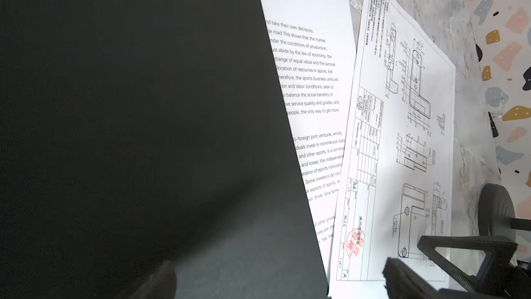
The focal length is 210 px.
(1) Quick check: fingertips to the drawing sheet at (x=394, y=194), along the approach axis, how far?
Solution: 11.5 cm
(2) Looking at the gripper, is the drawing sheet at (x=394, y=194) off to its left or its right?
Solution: right
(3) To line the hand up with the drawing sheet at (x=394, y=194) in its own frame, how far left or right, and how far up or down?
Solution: right 12.0 cm; down 4.5 cm
